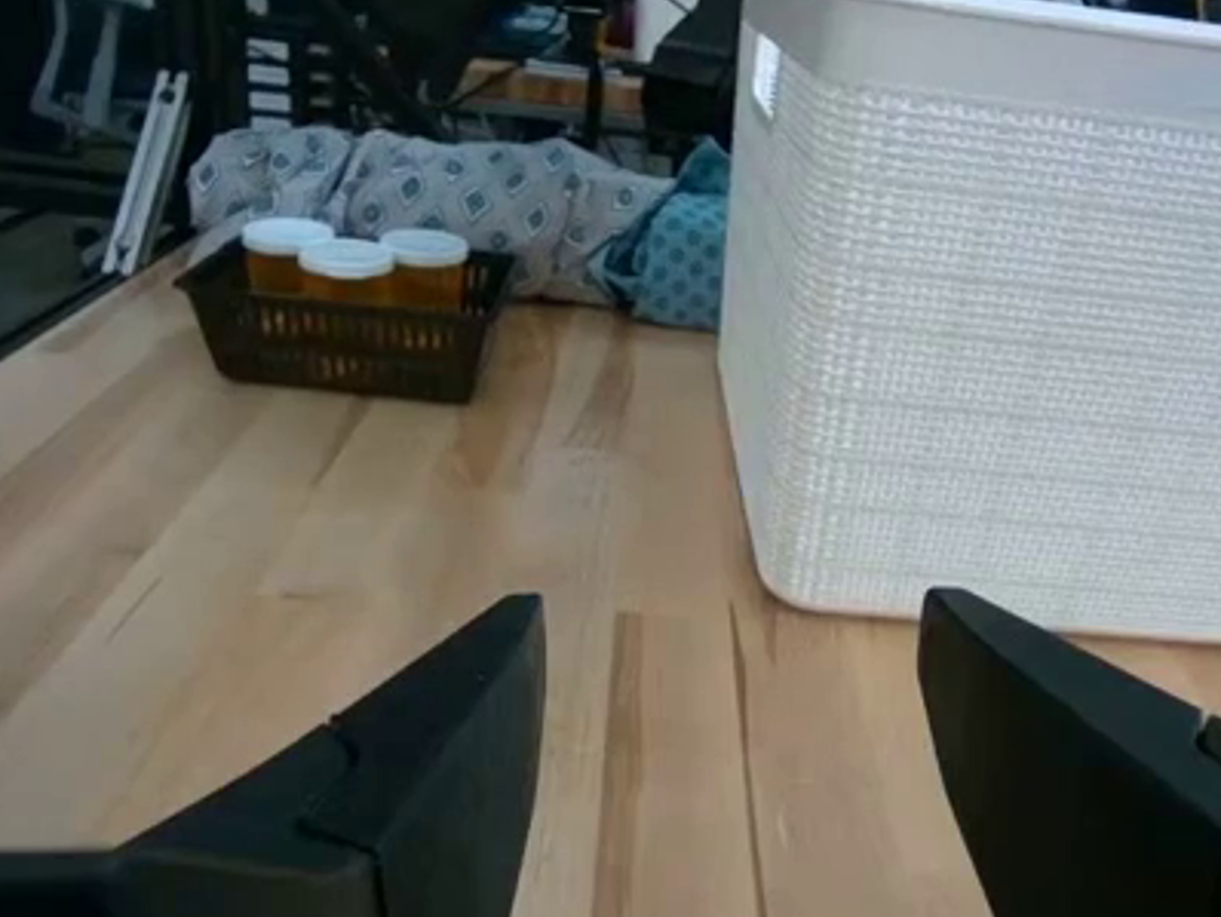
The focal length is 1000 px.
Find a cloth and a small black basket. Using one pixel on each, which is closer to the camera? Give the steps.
Cloth: pixel (538, 203), depth ~ 60.7 cm
Small black basket: pixel (286, 341), depth ~ 48.6 cm
Comparison: 48.6 < 60.7
Closer to the camera: small black basket
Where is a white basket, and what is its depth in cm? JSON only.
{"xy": [1188, 326], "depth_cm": 32.2}
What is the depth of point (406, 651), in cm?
34.6
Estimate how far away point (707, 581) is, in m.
0.405
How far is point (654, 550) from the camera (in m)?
0.421
